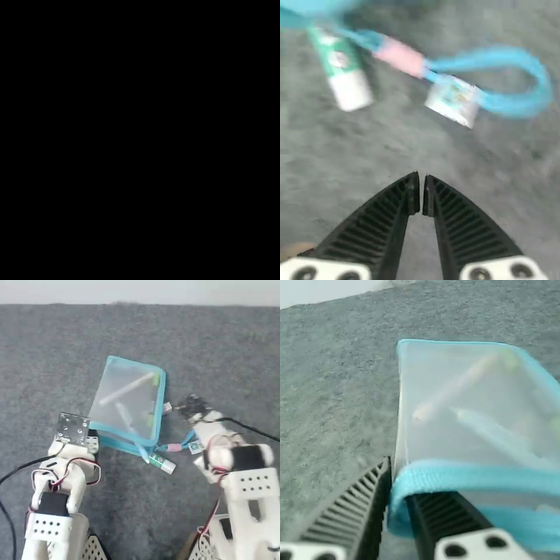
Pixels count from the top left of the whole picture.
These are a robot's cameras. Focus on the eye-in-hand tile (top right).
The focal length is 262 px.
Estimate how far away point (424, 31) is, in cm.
17.3
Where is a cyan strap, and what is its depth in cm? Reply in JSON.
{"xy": [513, 87], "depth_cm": 18.9}
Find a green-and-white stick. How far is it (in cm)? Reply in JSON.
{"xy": [344, 76], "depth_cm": 15.6}
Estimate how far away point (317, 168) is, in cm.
18.0
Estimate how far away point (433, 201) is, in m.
0.12
